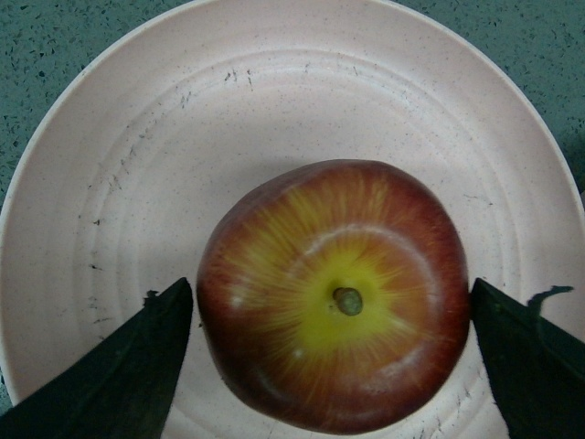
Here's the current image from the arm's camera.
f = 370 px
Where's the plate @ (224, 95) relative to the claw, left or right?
left
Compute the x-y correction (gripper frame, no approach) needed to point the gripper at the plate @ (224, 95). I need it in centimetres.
4.0 centimetres left; 3.6 centimetres up
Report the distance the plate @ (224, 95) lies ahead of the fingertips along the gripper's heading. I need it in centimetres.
8.8 centimetres
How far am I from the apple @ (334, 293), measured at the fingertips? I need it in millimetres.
16 millimetres
